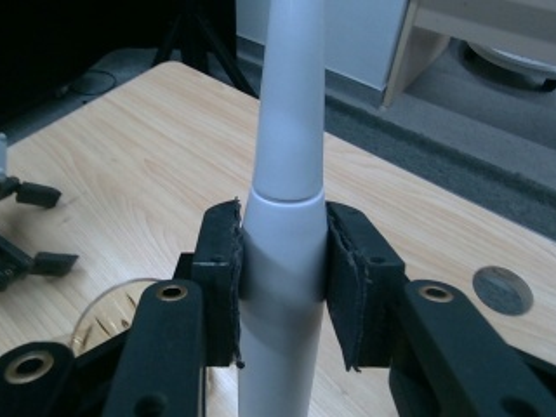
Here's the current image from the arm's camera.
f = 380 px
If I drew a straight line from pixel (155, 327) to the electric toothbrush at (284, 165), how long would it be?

4.1 cm

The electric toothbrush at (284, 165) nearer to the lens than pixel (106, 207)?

yes

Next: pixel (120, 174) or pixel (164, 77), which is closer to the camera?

pixel (120, 174)

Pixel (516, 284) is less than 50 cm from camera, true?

yes

